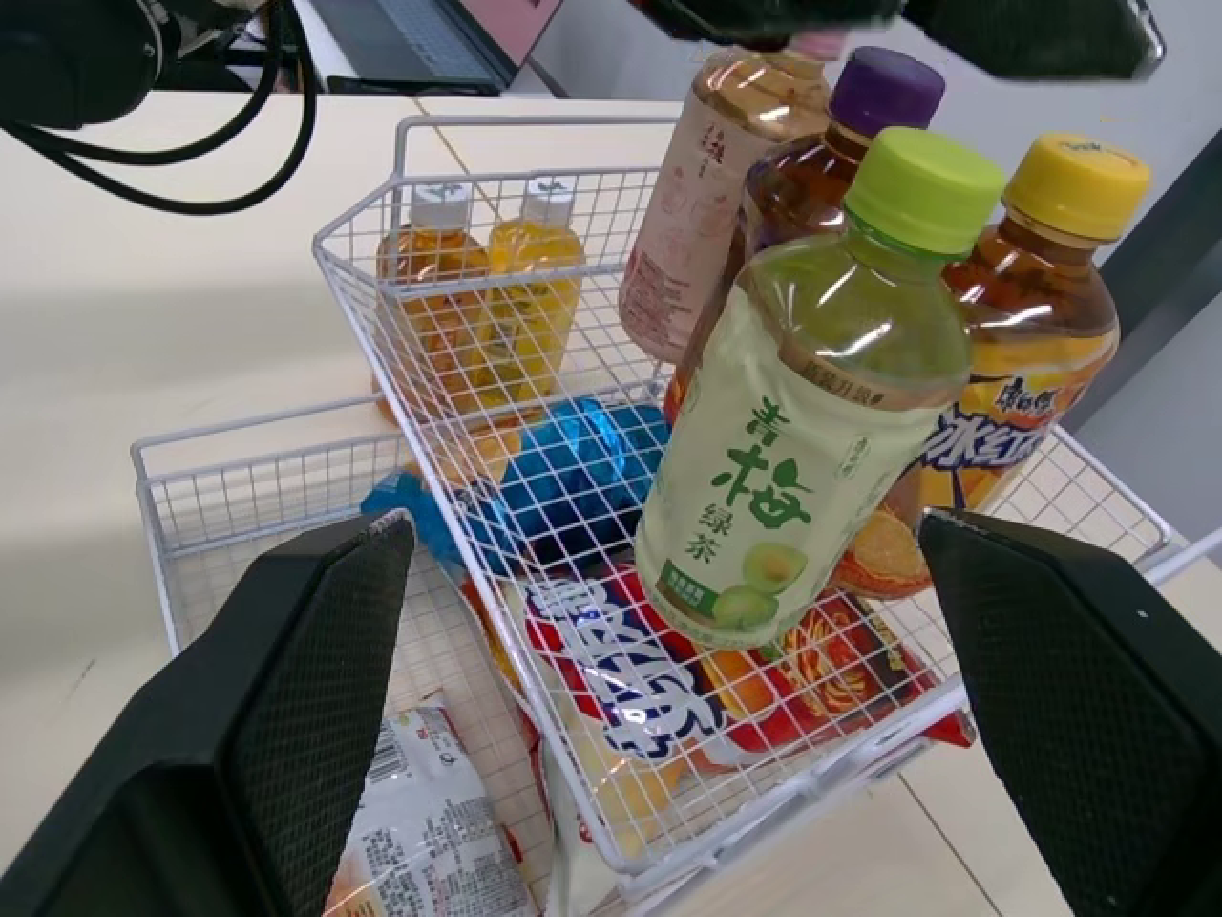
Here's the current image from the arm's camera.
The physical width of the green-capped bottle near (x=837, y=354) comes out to 6.2 centimeters.
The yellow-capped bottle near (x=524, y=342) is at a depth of 41.9 centimeters.
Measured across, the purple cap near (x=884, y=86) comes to 3.0 centimeters.
